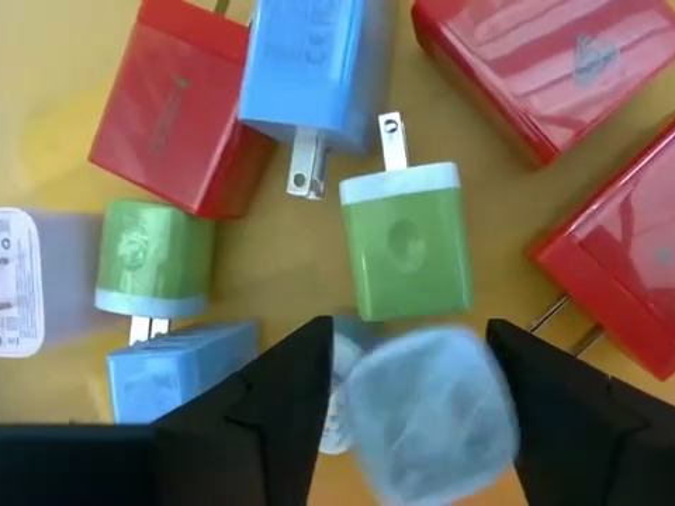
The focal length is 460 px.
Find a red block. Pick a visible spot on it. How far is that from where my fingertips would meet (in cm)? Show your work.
Where the fingertips would meet: pixel (407, 337), depth ≈ 11.0 cm
Red block: pixel (172, 142), depth ≈ 13.2 cm
Forward = object depth − fingertip depth = 13.2 − 11.0 = 2.2 cm
Right of the fingertips ≈ -6.6 cm
Down from the fingertips ≈ -5.3 cm
Distance = √(forward² + right² + down²) = √(2.2² + (-6.6)² + (-5.3)²) = 8.7 cm
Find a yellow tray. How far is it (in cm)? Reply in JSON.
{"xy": [13, 56], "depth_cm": 17.2}
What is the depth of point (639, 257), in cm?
11.4
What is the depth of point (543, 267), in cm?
11.6
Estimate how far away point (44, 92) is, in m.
0.171
